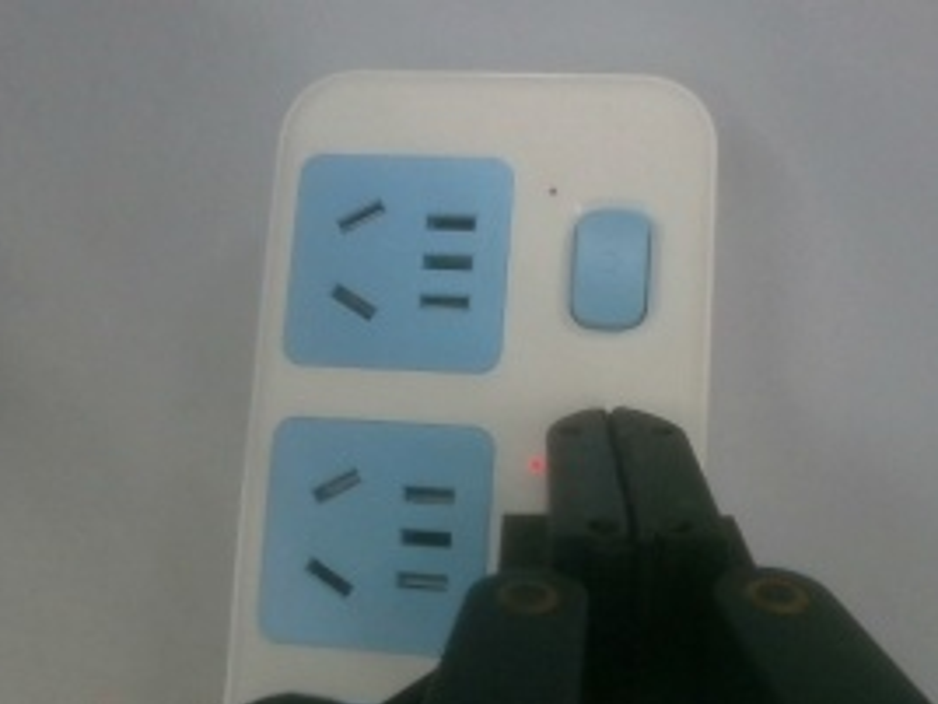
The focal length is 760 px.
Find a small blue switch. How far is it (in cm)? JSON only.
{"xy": [610, 232], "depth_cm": 11.4}
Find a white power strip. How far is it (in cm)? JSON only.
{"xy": [488, 260], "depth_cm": 11.6}
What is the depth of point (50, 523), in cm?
14.8
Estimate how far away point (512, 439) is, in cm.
11.3
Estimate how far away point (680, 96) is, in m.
0.12
